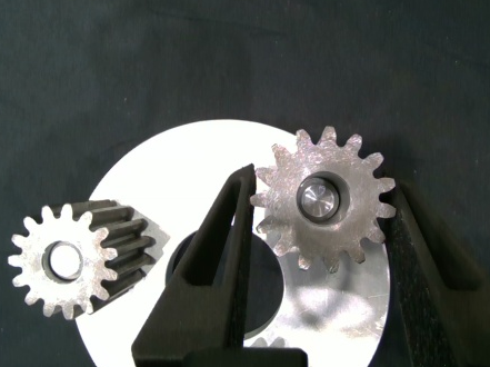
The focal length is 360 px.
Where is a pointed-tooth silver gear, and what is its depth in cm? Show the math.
Pixel: (322, 230)
Edges: (274, 158), (373, 242)
Size in pixels = sqrt((373 - 274)**2 + (242 - 158)**2) = 130 px
Real size ~ 3.7 cm
Depth = focal length * real size / size in pixels = 360 * 3.7 / 130 = 10.2 cm
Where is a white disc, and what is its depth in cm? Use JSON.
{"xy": [187, 157], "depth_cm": 14.9}
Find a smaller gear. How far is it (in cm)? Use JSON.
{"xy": [62, 260], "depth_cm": 12.8}
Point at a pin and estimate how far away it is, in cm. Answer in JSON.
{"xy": [318, 198], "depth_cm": 11.2}
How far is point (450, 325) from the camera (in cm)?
7.1
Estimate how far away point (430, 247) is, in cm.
9.4
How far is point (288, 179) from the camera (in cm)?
10.2
